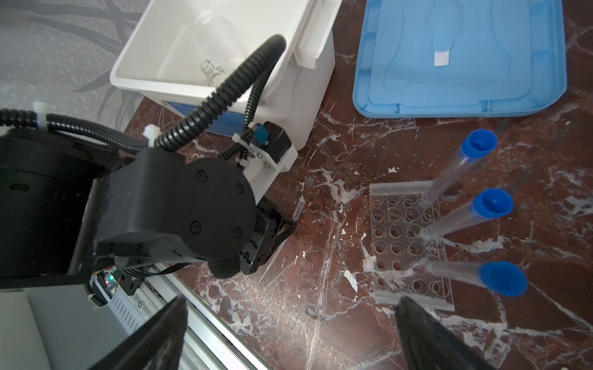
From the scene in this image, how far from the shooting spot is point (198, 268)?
0.381 m

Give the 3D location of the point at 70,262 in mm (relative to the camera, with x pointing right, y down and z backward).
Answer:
(-130, 42, -125)

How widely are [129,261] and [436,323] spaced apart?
17.7cm

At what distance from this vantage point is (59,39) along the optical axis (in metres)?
0.499

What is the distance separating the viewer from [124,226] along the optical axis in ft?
0.302

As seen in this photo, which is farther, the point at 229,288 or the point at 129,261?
the point at 229,288

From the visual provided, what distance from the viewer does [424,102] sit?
0.311 m

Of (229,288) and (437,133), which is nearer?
(437,133)

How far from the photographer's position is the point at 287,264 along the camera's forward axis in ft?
1.061

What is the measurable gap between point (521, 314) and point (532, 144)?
0.185 m

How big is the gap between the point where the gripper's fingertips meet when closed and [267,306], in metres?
0.254

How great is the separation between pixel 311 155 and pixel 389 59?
7.88 inches

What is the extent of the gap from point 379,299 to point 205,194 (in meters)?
0.257

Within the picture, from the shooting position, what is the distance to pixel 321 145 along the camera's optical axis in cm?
36.1

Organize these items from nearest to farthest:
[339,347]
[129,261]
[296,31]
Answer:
1. [129,261]
2. [296,31]
3. [339,347]

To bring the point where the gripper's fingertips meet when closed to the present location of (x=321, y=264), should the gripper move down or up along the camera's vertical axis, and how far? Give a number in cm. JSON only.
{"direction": "down", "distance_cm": 5.6}

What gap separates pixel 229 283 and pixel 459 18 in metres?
0.542

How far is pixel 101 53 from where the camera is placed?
56.6cm

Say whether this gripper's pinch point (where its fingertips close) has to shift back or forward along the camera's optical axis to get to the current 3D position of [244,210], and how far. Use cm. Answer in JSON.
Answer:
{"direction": "forward", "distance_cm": 4.4}

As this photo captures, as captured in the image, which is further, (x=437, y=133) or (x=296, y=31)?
(x=437, y=133)

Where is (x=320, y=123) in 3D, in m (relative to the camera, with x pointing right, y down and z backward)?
(0.057, -0.106, -0.374)

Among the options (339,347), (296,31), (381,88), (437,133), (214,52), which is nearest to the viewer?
(296,31)

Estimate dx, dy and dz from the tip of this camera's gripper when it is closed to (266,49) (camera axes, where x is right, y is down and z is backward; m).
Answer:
(-0.012, -0.123, -0.024)

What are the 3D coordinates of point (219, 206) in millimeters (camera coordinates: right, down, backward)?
(-41, 11, -124)

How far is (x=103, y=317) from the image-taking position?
0.430 meters

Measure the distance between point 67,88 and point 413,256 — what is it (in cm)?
83.9

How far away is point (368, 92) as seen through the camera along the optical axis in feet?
1.145
